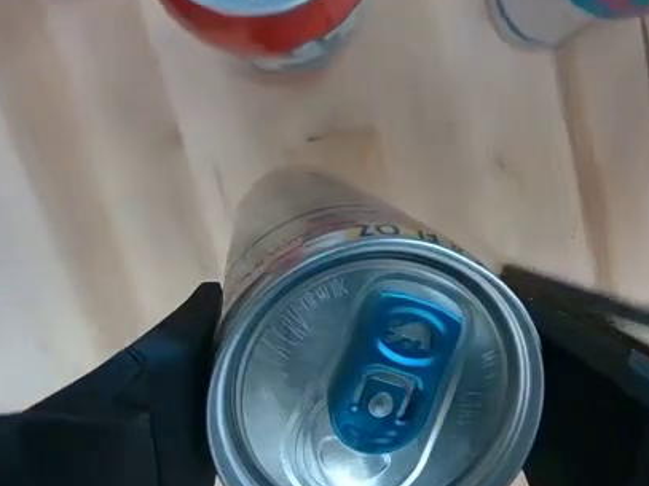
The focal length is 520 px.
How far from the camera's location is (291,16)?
0.393 ft

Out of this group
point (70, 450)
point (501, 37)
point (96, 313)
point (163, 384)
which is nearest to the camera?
point (70, 450)

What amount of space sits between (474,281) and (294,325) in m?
0.027

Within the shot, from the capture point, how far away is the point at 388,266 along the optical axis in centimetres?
7.3

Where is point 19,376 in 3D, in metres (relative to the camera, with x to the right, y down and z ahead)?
(-0.152, 0.067, 0.259)

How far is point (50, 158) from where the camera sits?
24.0 cm

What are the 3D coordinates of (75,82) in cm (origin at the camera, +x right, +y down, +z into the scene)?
(-11.5, -7.4, 23.4)

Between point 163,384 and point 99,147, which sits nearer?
point 163,384

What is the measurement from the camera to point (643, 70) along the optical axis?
0.239 m

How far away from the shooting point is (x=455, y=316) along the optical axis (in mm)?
75

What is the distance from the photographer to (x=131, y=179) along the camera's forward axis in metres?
0.243

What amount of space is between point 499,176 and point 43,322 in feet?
0.767

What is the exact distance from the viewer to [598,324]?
0.859ft

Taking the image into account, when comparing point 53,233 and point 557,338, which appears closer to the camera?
point 557,338

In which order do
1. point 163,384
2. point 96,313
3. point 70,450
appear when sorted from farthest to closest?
point 96,313 > point 163,384 > point 70,450

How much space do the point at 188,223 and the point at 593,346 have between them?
202 millimetres

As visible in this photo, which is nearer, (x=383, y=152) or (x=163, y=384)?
(x=163, y=384)

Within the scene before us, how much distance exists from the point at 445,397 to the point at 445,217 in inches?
7.06

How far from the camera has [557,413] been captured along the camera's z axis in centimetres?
7.8

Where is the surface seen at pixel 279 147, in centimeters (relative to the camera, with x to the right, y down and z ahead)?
(-2.1, -4.5, 24.2)

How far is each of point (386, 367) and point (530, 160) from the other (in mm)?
201

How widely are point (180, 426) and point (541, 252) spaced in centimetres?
22.6

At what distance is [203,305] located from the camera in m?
0.094
